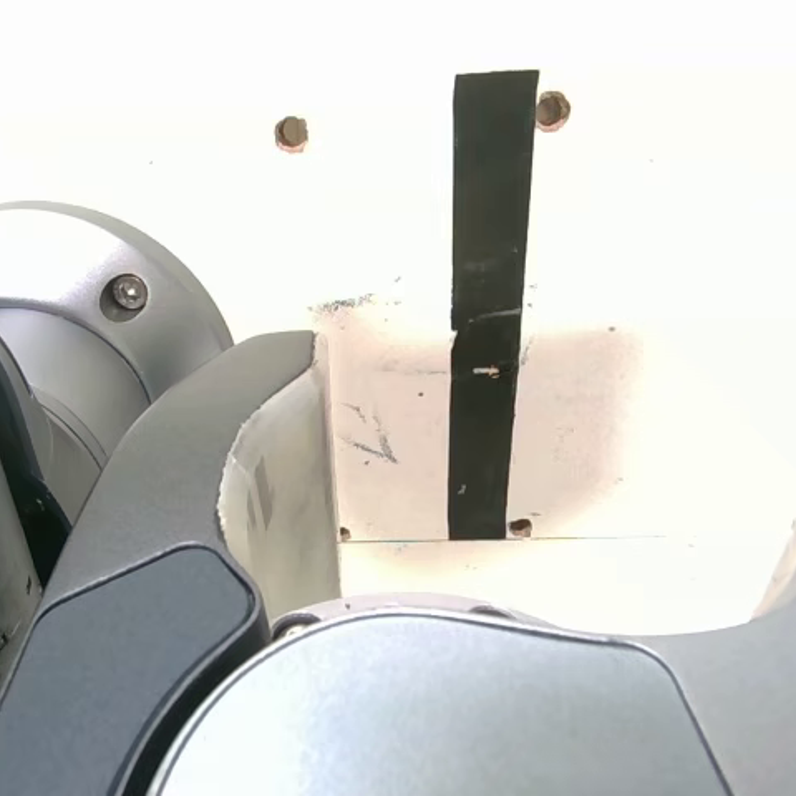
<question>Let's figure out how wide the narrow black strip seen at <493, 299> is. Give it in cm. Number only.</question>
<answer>2.0</answer>
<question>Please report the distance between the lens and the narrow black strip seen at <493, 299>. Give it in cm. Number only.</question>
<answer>18.4</answer>
